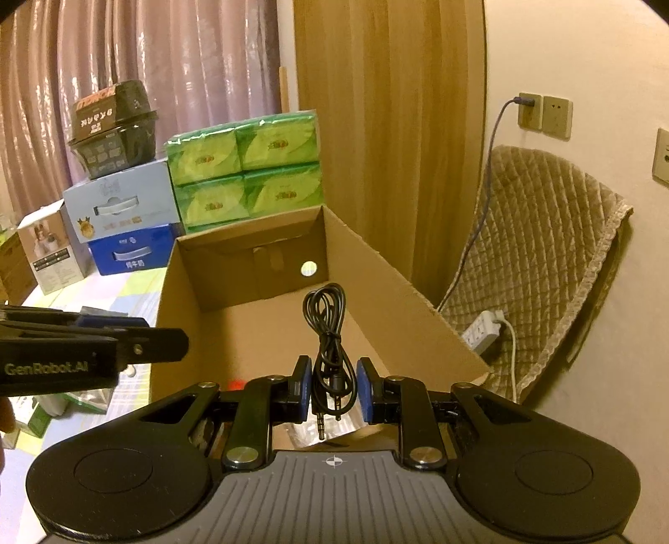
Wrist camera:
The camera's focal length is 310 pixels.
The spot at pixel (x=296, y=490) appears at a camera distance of 1.9 inches.
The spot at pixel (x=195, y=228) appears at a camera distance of 20.5 inches.
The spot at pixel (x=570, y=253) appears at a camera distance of 17.4 inches.
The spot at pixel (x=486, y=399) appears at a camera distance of 3.1 inches.
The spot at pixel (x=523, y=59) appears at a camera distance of 18.5 inches.
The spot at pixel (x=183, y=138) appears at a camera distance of 17.2 inches.
